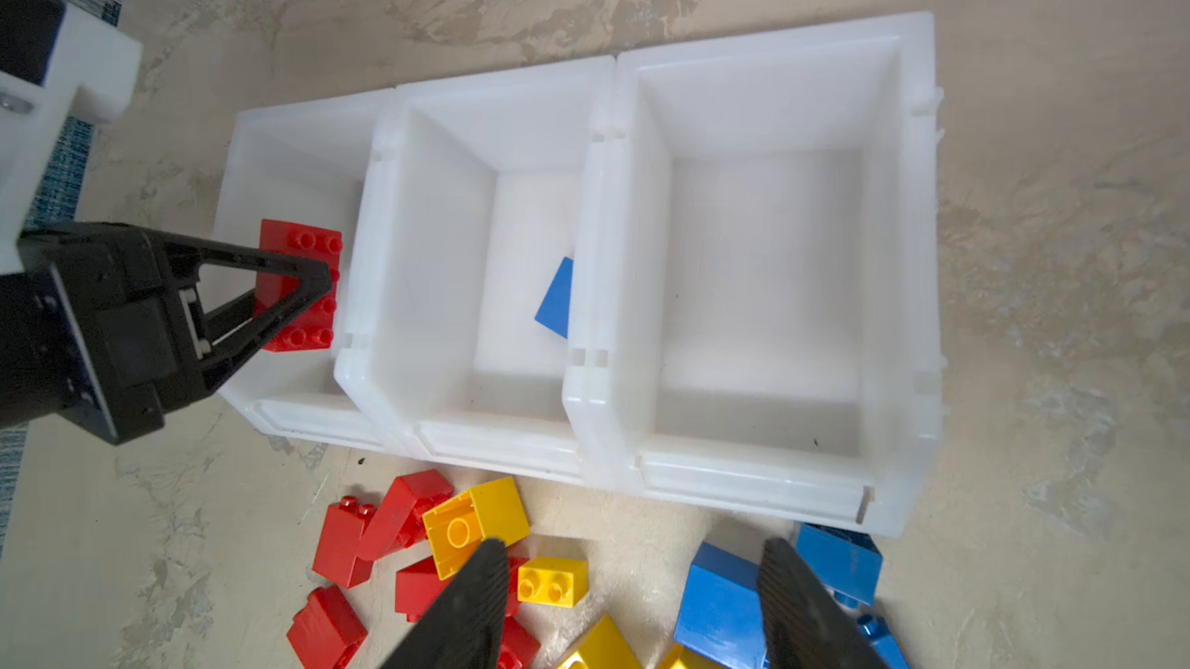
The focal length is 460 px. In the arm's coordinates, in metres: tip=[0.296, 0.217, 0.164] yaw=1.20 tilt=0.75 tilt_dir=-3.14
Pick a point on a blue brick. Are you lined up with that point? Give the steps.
Blue brick: pixel (720, 605)
Where the gripper would land if it went straight down: (711, 491)
Gap right in the image ≈ 0.001 m
Gap up in the image ≈ -0.046 m
Image right, in the arm's axes = (cos(yaw), sin(yaw)) = (cos(1.20), sin(1.20)) = (0.362, 0.932)
Image up, in the arm's axes = (-sin(yaw), cos(yaw)) = (-0.932, 0.362)
Move = gap right × image right + gap up × image up = 0.001 × (0.362, 0.932) + (-0.046) × (-0.932, 0.362) = (0.043, -0.016) m
Target = tip + move = (0.296, 0.217) + (0.043, -0.016) = (0.339, 0.201) m
Length of the move = √(0.043² + (-0.016)²) = 0.046 m
Lined up (within 0.02 m)? 0.046 ≥ 0.02, so no
